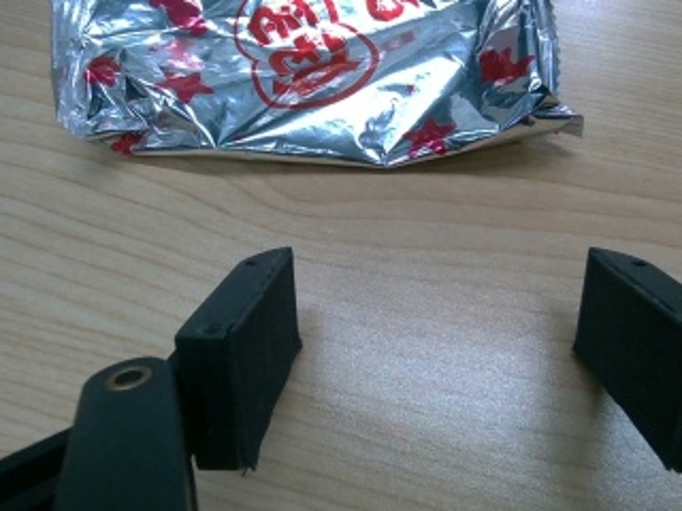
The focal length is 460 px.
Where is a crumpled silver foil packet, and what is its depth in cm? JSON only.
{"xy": [310, 75], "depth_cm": 14.2}
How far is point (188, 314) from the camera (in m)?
0.109
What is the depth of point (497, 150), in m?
0.134
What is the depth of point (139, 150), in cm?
13.2
